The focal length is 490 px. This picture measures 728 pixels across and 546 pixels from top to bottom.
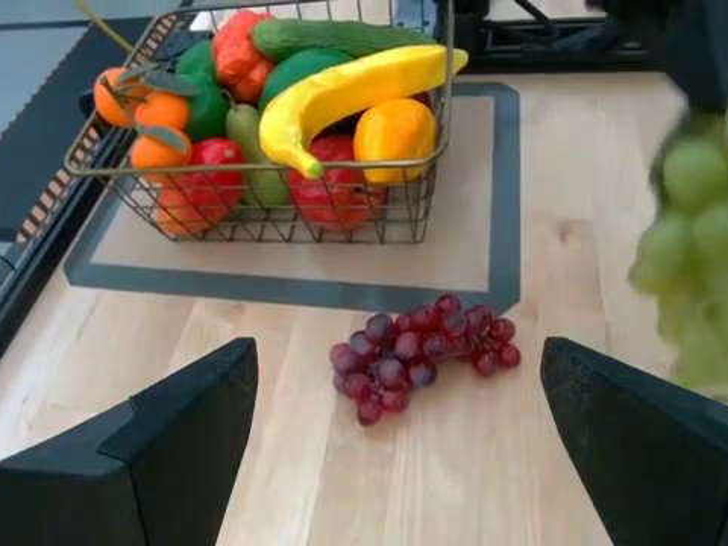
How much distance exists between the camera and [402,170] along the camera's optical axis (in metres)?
0.319

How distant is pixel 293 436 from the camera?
342 millimetres

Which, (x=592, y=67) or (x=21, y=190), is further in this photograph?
(x=21, y=190)

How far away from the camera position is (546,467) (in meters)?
0.309

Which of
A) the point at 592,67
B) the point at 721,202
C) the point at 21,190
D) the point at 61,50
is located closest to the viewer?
the point at 721,202

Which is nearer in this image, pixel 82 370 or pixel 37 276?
pixel 82 370

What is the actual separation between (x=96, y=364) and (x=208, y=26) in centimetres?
49.5

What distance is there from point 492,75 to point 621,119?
0.142 m

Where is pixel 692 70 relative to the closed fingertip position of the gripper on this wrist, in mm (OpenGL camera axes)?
(102, 88, -57)

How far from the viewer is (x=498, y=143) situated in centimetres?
47.8

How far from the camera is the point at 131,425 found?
6.6 cm

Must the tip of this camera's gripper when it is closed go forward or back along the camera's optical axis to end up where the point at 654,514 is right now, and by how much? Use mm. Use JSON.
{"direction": "back", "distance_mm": 36}

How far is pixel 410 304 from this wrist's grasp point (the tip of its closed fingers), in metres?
0.282

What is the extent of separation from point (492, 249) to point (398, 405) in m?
0.162

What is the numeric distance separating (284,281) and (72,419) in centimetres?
19.6

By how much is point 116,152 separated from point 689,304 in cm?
54.6

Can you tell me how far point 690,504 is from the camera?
0.066 meters

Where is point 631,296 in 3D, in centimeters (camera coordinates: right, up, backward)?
(19.9, -1.8, -36.8)

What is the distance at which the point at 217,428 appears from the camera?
0.274ft

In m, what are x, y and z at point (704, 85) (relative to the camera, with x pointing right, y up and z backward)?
(0.112, 0.061, -0.162)

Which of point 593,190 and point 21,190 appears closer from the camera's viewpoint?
point 593,190

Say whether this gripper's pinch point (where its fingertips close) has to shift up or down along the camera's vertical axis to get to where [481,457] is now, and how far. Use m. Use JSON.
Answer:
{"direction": "down", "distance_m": 0.099}

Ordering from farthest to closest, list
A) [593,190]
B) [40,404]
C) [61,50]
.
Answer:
1. [61,50]
2. [593,190]
3. [40,404]

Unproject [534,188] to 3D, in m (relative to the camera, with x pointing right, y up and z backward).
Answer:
(0.151, 0.075, -0.440)

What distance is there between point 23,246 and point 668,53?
2.007 metres

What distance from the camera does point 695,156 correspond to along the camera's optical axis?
0.159 metres

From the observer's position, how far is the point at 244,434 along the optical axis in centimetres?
9.7
